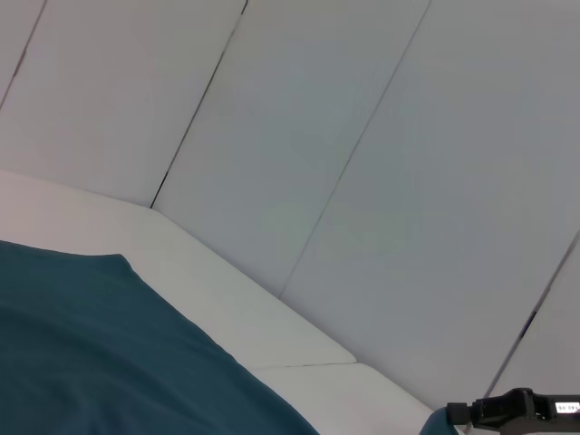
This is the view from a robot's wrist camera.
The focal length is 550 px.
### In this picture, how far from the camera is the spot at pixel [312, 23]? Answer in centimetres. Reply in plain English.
Along the camera's viewing axis, the spot at pixel [312, 23] is 110 cm out.

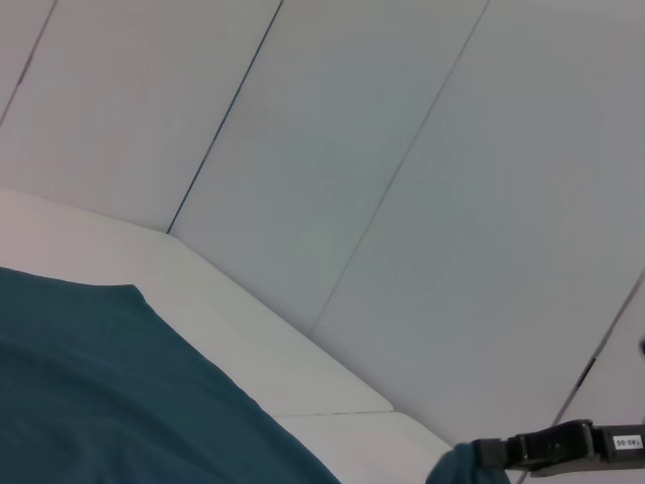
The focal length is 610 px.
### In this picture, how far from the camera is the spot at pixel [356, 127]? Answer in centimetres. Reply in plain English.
Along the camera's viewing axis, the spot at pixel [356, 127] is 106 cm out.

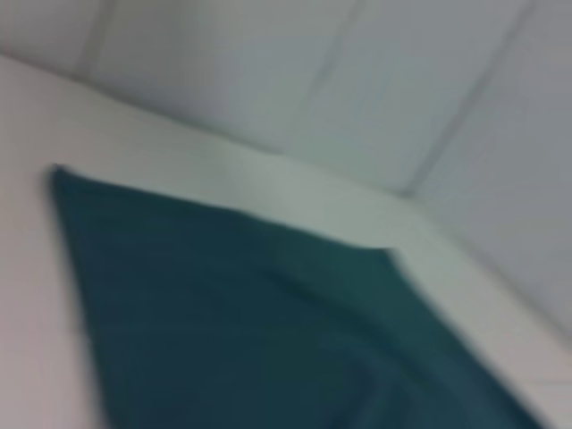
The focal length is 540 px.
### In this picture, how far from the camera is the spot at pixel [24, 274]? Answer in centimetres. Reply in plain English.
Along the camera's viewing axis, the spot at pixel [24, 274] is 41 cm out.

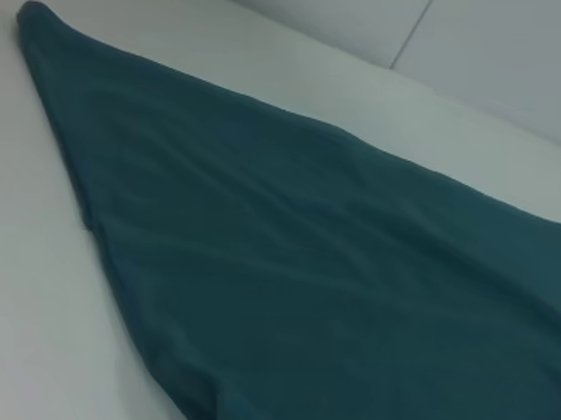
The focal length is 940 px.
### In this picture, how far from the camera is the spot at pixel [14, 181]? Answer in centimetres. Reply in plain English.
Along the camera's viewing axis, the spot at pixel [14, 181] is 40 cm out.

